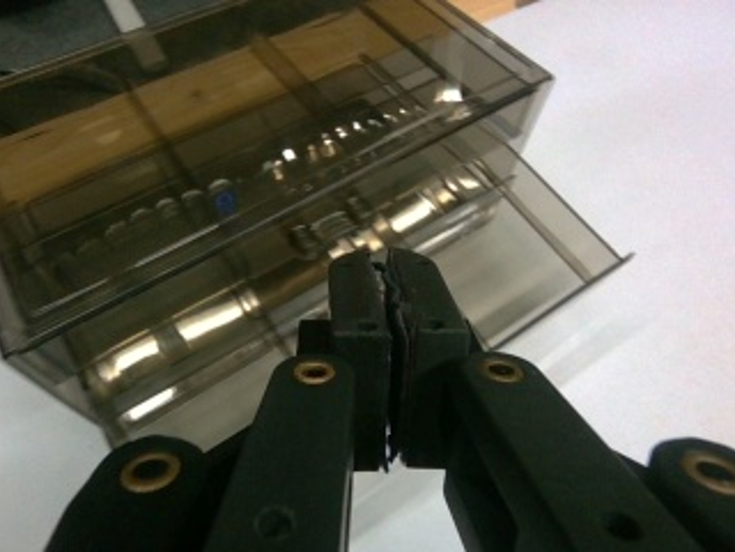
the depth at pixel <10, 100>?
About 8.1 in
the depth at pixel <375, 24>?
About 10.8 in
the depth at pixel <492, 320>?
About 10.8 in
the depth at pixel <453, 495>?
About 3.1 in
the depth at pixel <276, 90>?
About 10.1 in
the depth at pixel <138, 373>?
About 8.0 in
